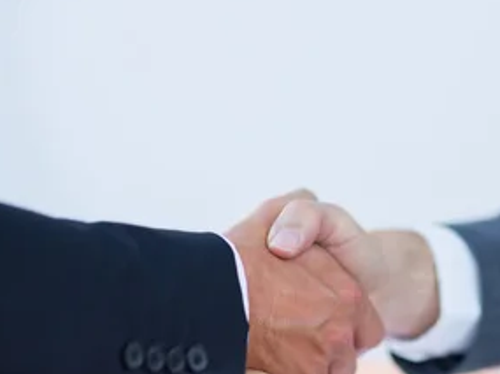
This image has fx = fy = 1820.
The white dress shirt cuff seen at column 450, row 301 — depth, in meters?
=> roughly 1.537 m
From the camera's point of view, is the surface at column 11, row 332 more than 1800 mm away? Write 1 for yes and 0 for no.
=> 0
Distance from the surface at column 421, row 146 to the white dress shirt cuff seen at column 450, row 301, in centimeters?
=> roughly 28.3 cm
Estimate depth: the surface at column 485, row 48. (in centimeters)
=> roughly 178.4 cm
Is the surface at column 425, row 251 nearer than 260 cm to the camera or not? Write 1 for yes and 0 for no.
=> 1
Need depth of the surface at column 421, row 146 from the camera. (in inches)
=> roughly 70.4 in
